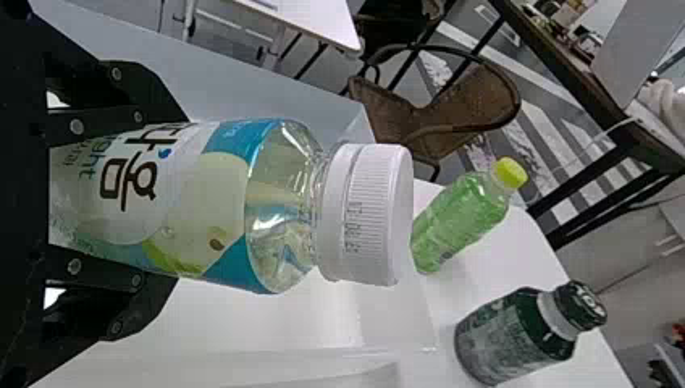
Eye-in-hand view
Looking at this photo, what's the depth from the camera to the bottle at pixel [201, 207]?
95 millimeters

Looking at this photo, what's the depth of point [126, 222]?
103 millimeters

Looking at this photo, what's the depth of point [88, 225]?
109 millimeters

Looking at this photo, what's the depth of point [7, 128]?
76 millimeters

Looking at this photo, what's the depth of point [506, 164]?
322 millimeters

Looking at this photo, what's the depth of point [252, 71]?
341 millimeters

